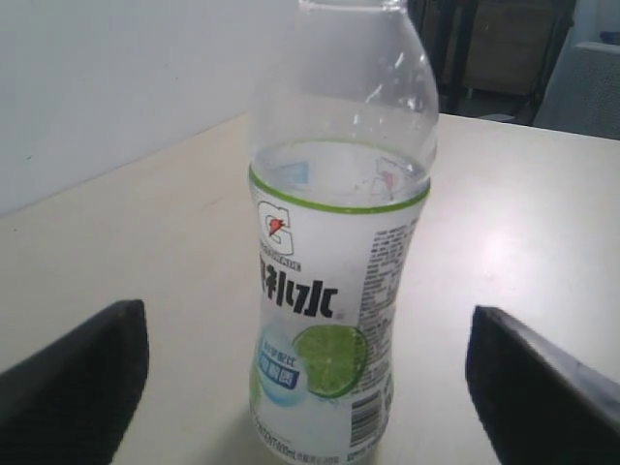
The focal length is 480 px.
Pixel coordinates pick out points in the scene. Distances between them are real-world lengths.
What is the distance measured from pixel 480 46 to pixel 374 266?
312.4 cm

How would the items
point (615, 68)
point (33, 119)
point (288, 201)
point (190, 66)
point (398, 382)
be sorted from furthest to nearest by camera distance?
point (615, 68) > point (190, 66) > point (33, 119) > point (398, 382) > point (288, 201)

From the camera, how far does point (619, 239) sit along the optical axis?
43.5cm

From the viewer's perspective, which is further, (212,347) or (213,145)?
(213,145)

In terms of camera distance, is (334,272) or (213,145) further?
(213,145)

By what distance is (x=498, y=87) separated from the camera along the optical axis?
298.7cm

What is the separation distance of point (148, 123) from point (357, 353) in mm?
430

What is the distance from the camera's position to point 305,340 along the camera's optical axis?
185 millimetres

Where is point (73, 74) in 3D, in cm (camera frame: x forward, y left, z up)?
(43.9, 21.4, 12.5)

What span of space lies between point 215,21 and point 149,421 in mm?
484

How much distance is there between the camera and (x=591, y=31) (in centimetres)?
230.6

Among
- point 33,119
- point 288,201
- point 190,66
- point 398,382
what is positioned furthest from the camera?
point 190,66

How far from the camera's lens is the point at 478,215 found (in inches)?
18.39

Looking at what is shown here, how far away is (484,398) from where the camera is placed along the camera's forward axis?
0.096m

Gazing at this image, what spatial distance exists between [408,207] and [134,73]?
0.425 meters

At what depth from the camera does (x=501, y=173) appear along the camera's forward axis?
0.565m

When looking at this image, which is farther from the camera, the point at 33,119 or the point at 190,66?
the point at 190,66

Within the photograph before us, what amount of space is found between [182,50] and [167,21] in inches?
1.54

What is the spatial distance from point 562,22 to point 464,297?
2.932m

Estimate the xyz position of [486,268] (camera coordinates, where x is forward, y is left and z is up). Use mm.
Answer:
(385, -144, -47)

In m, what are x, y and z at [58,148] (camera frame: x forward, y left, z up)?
(0.448, 0.232, 0.058)

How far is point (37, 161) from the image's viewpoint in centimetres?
43.3

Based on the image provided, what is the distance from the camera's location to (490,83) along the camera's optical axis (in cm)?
299.5
